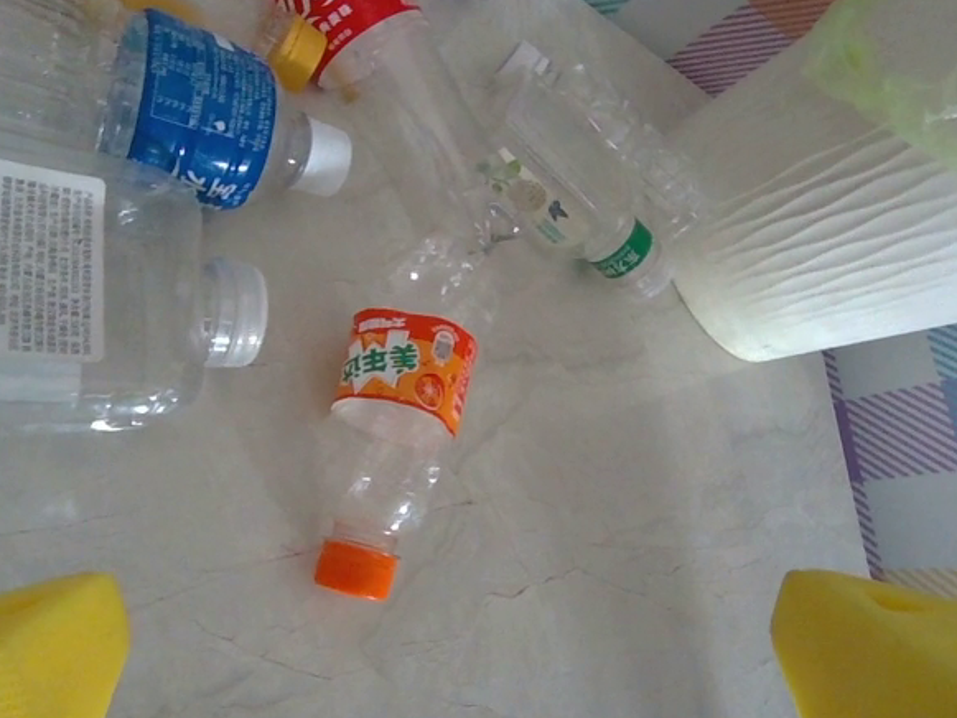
- Which arrow key, left or right, moves a cursor on this image from the blue-labelled bottle near column 173, row 99 toward the white label near column 23, row 277?
[1] right [2] left
- [2] left
- What sign is the white label near column 23, row 277's horizontal offset from centre if leftward counts as positive, positive or negative?
[1] positive [2] negative
- [1] positive
- Suppose a sheet of paper hides the photo's right half. Would most of the blue-labelled bottle near column 173, row 99 be hidden?
[1] no [2] yes
- [1] no
